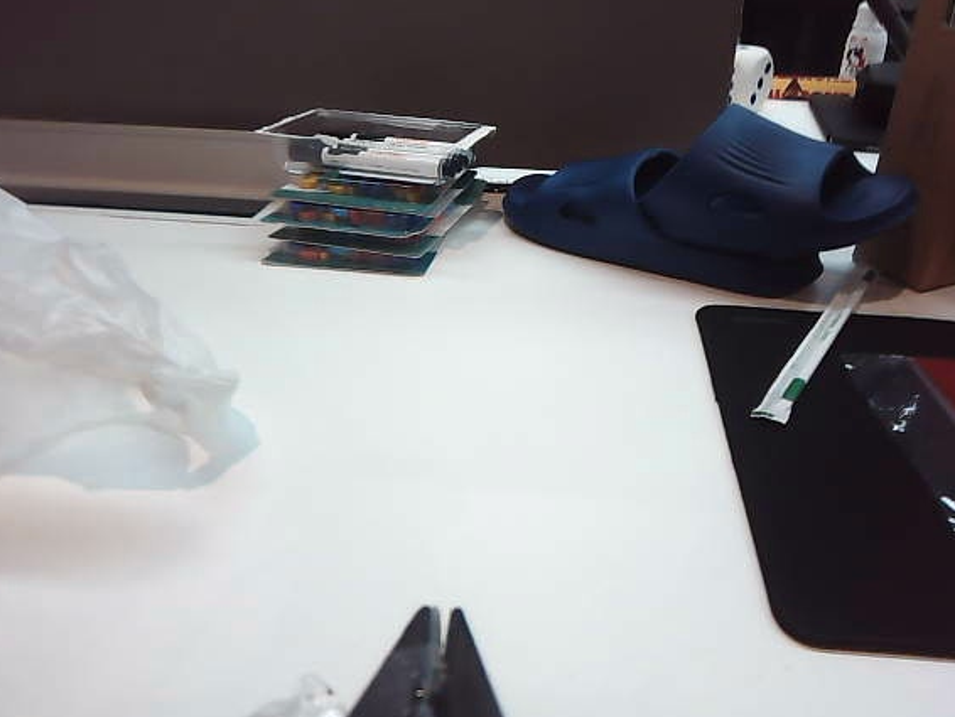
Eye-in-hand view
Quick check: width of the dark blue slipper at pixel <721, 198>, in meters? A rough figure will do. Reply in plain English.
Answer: The dark blue slipper at pixel <721, 198> is roughly 0.09 m across.
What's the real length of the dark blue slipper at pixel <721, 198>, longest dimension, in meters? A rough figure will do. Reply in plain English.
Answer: The real-world length of the dark blue slipper at pixel <721, 198> comes to approximately 0.14 m.
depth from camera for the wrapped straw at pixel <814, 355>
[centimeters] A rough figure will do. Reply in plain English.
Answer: The wrapped straw at pixel <814, 355> sits 47 cm from the camera.
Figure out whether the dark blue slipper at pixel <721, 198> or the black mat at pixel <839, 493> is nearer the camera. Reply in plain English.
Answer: Between the black mat at pixel <839, 493> and the dark blue slipper at pixel <721, 198>, the lens is nearest to the black mat.
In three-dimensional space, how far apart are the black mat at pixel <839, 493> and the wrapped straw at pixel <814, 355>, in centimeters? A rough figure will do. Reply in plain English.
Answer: The black mat at pixel <839, 493> and the wrapped straw at pixel <814, 355> are 12 cm apart.
